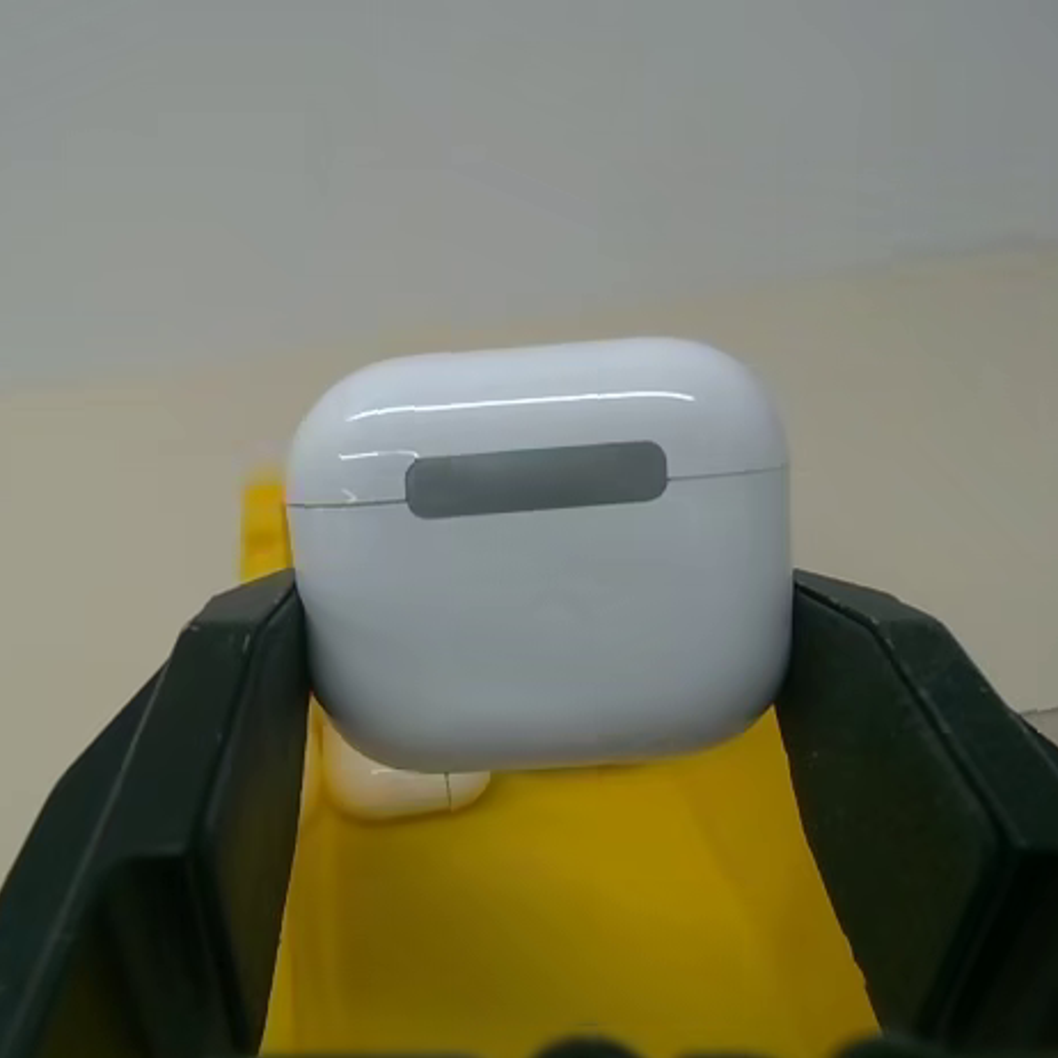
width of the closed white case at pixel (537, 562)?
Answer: 4.7 centimeters
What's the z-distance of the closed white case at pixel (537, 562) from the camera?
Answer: 8.3 centimeters
